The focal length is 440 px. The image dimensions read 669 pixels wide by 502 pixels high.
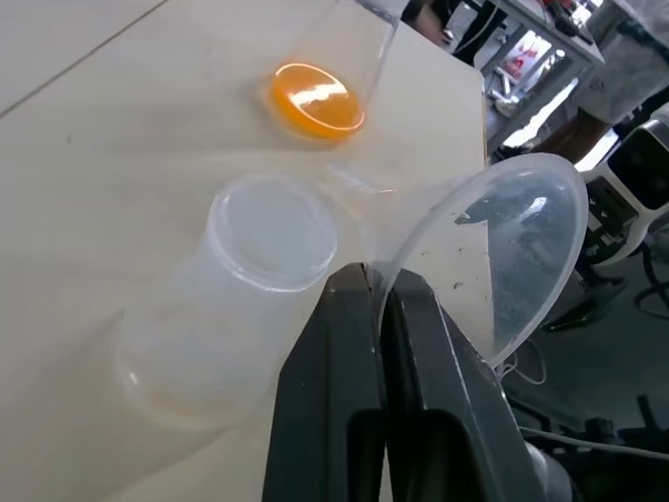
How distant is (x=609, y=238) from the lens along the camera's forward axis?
0.288m

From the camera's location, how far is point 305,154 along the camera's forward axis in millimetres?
363

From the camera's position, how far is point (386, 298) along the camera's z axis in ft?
0.253

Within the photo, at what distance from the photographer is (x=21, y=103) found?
26.4 cm

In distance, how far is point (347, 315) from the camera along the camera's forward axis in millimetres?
70

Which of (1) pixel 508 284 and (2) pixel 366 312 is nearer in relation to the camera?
(2) pixel 366 312

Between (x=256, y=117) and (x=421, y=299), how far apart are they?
0.325 meters

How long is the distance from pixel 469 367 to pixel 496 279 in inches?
2.99

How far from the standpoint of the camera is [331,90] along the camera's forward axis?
1.358 ft

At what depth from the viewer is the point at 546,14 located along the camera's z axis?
1.165 metres

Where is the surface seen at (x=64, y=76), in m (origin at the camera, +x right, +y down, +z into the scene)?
(-0.182, -0.118, 0.292)

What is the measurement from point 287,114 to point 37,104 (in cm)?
18.5

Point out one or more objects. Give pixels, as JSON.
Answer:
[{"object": "clear funnel", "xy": [505, 248]}]

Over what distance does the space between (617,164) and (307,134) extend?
23.3 centimetres

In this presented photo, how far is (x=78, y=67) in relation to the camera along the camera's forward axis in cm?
30.2

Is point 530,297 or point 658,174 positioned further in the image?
point 658,174

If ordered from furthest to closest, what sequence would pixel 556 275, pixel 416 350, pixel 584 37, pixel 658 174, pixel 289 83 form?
pixel 584 37 → pixel 289 83 → pixel 658 174 → pixel 556 275 → pixel 416 350

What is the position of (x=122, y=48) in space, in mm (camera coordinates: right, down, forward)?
(-165, -158, 337)
